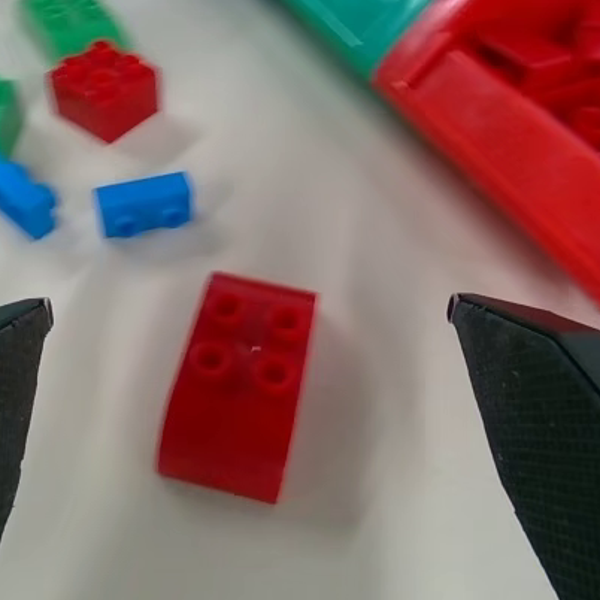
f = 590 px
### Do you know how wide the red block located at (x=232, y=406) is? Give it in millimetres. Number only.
30

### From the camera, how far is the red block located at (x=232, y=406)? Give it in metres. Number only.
0.142

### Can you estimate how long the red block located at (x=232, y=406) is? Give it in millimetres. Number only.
56

